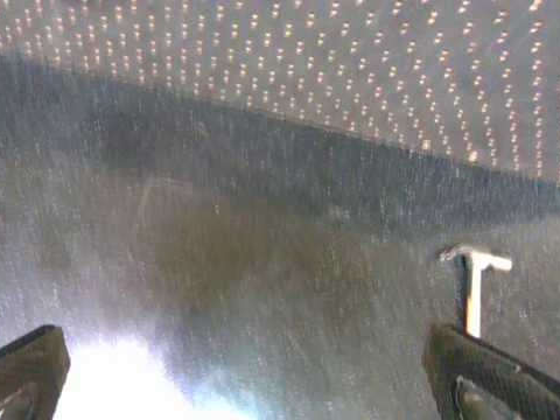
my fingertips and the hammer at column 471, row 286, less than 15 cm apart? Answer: no
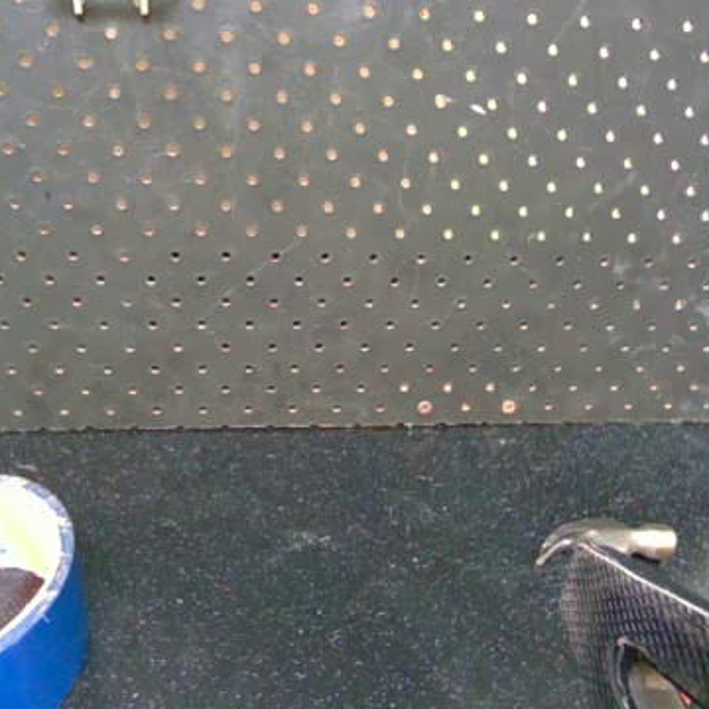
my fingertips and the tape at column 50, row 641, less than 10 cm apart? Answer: no
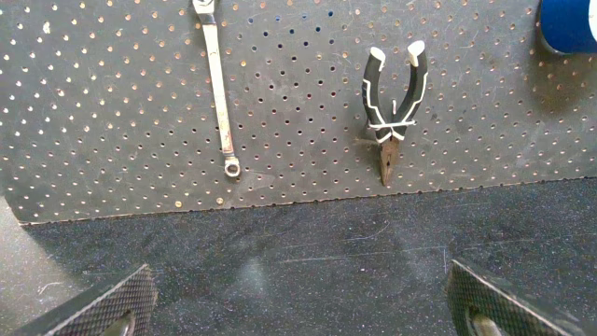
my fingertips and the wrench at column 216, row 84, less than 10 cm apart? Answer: no
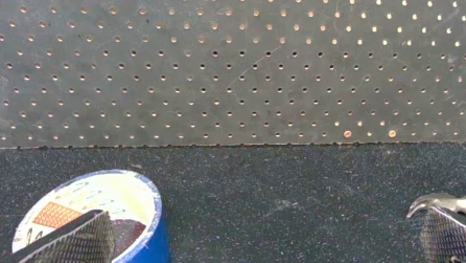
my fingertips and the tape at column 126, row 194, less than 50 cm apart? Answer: yes
